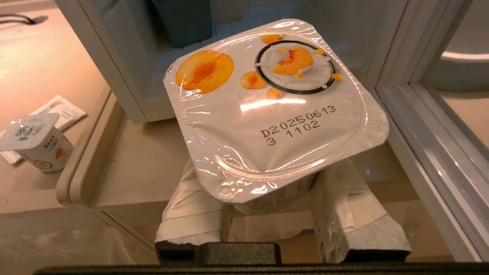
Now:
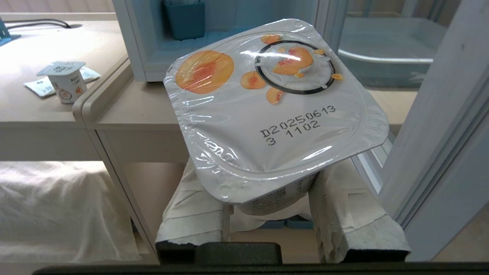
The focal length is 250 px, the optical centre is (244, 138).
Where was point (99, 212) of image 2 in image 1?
[121, 246]
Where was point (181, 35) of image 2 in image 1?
[181, 41]
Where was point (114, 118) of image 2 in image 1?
[117, 196]
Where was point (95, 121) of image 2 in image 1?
[91, 203]
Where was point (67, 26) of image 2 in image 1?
[29, 21]
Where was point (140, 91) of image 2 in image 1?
[140, 136]
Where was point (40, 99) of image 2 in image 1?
[12, 166]
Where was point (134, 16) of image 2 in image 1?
[111, 44]
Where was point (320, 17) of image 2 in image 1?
[409, 15]
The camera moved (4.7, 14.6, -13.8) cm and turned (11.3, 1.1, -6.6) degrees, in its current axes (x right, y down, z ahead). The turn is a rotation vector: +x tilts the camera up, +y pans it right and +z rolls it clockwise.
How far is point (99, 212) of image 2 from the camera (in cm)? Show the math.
Same point in image 1: (121, 246)
Lens distortion: small
Without the rotation = (121, 246) rotated by (-11.3, -1.1, 6.6) degrees = (85, 294)
Disparity in y = 294 − 212 = 82 px
Pixels from centre = 294 − 138 = 156 px
Depth = (focal length × move down − pixels from centre × move ahead) / disparity = (250 × 14.6 − 156 × (-13.8)) / 82 = (3650 − (-2152.8)) / 82 = 5802.8 / 82 = 70.8 cm
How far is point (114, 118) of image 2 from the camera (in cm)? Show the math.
Same point in image 1: (117, 196)
Lens distortion: small
Without the rotation = (117, 196) rotated by (-11.3, -1.1, 6.6) degrees = (93, 235)
Disparity in y = 235 − 118 = 117 px
Pixels from centre = 235 − 138 = 97 px
Depth = (focal length × move down − pixels from centre × move ahead) / disparity = (250 × 14.6 − 97 × (-13.8)) / 117 = (3650 − (-1338.6)) / 117 = 4988.6 / 117 = 42.6 cm
